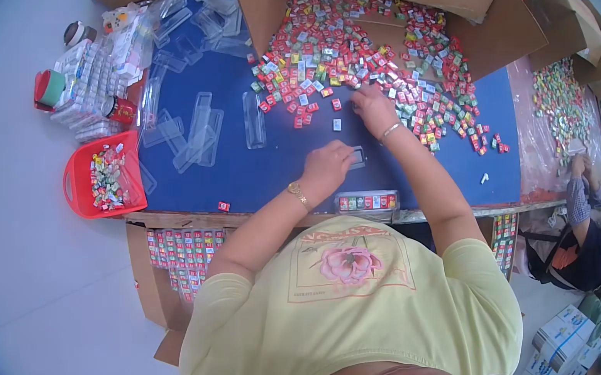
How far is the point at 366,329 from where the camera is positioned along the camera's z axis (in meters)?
0.187

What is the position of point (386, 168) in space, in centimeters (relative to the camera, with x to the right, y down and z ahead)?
(20.2, -4.3, 53.3)

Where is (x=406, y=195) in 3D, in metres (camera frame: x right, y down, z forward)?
(0.245, 0.019, 0.517)

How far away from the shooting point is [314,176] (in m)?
0.416

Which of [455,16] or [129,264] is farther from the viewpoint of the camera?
[129,264]

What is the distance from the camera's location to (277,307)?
0.765 feet

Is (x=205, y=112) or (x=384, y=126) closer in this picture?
(x=384, y=126)

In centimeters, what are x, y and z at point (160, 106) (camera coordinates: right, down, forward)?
(-37.9, -21.7, 53.6)

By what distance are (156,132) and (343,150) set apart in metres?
0.479

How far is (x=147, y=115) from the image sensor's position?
53.3 centimetres

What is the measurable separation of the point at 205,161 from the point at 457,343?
57.7 cm

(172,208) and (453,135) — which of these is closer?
(453,135)

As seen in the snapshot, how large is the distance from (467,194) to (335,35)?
0.521 meters

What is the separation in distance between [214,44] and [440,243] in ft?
2.255

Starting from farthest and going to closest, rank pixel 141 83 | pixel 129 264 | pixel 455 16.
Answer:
pixel 129 264 > pixel 141 83 > pixel 455 16

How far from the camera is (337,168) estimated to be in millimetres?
419

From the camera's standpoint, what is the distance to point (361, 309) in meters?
0.211

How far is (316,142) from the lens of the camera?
0.520m

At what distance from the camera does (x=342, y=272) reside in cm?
27.0

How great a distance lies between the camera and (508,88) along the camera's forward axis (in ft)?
1.534

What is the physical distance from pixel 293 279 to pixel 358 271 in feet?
0.256

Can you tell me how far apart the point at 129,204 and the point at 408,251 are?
0.685 meters

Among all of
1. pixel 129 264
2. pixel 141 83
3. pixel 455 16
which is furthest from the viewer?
pixel 129 264
